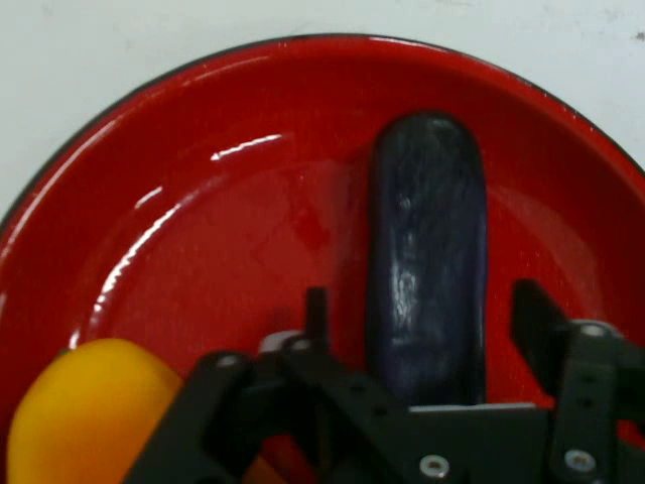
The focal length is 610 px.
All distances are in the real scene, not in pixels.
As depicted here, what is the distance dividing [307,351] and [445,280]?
0.06 metres

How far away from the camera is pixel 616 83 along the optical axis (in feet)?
0.85

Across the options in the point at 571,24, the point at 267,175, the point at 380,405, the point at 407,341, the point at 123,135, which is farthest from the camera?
the point at 571,24

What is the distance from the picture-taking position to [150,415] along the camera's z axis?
162mm

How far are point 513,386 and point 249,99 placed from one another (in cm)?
13.4

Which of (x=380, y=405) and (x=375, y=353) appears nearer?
(x=380, y=405)

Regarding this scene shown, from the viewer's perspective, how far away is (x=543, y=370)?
0.16 metres

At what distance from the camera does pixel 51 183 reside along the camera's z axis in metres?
0.18

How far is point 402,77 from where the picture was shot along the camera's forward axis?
0.701ft

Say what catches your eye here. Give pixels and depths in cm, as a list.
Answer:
- long dark purple eggplant (426, 262): 18.1 cm
- smooth orange-yellow fruit (86, 413): 16.0 cm

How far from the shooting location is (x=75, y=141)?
0.19m

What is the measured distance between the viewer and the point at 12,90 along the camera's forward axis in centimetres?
23.5

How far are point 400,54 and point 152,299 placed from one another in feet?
0.39

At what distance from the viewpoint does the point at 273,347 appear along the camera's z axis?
0.502 feet

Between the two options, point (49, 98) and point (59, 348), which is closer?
point (59, 348)

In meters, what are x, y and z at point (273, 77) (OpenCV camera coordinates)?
(-0.017, -0.057, 0.212)

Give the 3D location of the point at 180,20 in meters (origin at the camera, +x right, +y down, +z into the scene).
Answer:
(-0.059, -0.091, 0.253)

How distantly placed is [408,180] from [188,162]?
0.262ft
